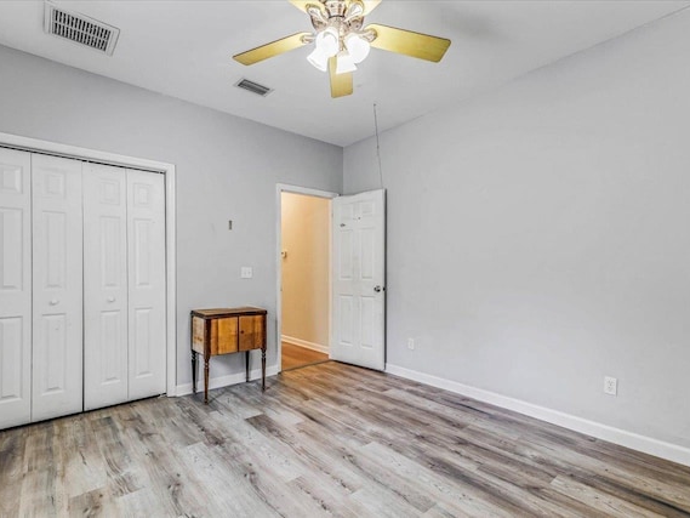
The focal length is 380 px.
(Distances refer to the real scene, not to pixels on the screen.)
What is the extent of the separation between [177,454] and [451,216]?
295cm

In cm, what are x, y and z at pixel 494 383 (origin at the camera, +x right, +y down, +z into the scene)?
(130, 109, 331)

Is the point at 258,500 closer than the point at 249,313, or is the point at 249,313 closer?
the point at 258,500

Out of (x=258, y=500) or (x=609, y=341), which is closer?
(x=258, y=500)

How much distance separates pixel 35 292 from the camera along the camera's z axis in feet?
9.31

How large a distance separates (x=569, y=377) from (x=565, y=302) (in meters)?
0.56

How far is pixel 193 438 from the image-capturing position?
2.63 metres

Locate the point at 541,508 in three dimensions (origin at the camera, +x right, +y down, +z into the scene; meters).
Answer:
(0.99, 1.26, 1.91)

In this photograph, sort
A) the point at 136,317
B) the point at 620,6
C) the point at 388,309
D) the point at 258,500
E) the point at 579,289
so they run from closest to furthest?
the point at 258,500, the point at 620,6, the point at 579,289, the point at 136,317, the point at 388,309

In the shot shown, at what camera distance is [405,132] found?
4.10m

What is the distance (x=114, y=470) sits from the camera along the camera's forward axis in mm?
2226

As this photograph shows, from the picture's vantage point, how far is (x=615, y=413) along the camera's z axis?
2.61m

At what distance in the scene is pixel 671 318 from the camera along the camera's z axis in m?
2.40

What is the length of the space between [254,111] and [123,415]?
296 centimetres

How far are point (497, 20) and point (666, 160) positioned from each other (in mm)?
1397

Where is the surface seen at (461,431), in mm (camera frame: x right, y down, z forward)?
(850, 1258, 2772)

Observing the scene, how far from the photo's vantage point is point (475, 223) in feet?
11.4

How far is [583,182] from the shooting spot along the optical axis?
278 centimetres

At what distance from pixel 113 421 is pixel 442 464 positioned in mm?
2443

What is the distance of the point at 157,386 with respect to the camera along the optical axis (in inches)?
134

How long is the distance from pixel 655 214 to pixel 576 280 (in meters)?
0.65

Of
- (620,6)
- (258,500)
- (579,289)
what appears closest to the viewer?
(258,500)

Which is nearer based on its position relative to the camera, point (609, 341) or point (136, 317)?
point (609, 341)
